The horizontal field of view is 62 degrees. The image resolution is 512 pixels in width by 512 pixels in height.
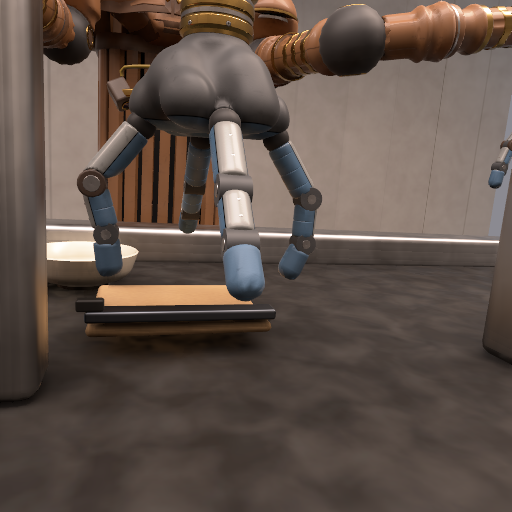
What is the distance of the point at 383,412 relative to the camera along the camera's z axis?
29.3 cm

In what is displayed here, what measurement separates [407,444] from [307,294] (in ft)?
1.11

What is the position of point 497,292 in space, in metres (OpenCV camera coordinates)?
(0.226, 0.034, 0.398)

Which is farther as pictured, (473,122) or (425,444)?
(473,122)

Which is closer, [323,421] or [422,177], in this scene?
[323,421]

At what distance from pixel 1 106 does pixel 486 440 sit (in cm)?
35.0

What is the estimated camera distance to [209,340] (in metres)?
0.40

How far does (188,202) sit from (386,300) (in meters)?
0.31

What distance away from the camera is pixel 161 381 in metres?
0.31

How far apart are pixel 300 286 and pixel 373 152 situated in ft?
15.08

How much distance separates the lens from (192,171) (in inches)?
17.00

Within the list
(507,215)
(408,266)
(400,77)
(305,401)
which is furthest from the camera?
(400,77)

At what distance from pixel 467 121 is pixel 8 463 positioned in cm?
585.6

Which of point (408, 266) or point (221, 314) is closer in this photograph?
point (221, 314)

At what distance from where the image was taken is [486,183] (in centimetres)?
537.0

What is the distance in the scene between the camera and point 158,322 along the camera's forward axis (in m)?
0.37

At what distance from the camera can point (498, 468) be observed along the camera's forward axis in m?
0.24

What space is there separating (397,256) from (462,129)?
5.04 meters

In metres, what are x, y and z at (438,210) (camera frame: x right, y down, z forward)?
(2.258, -0.563, 5.254)

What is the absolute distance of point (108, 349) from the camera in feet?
1.19

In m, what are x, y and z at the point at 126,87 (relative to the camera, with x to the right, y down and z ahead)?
(-0.121, -0.158, 0.398)

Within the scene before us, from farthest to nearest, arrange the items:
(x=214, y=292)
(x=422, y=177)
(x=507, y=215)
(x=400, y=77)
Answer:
(x=422, y=177) → (x=400, y=77) → (x=214, y=292) → (x=507, y=215)

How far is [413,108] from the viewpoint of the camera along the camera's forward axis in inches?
193.10
